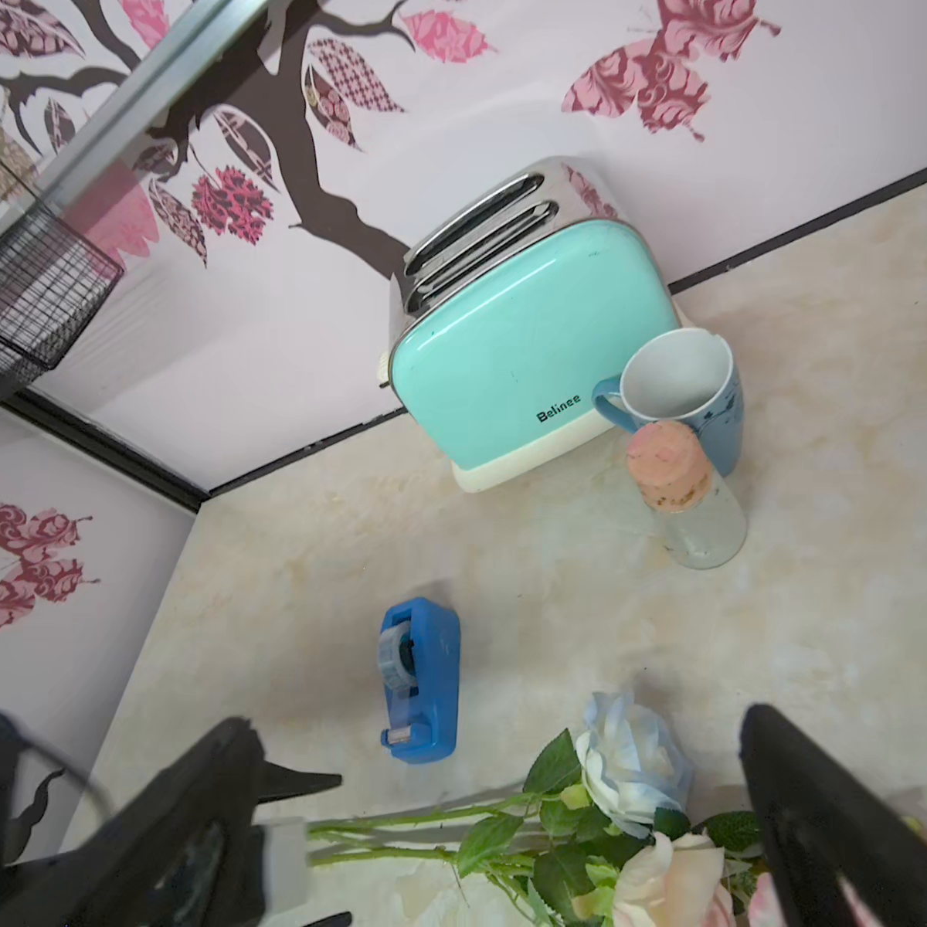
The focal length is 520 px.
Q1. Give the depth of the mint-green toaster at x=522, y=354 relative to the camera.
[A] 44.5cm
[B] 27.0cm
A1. [A] 44.5cm

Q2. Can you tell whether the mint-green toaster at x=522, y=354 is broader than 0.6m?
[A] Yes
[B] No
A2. [B] No

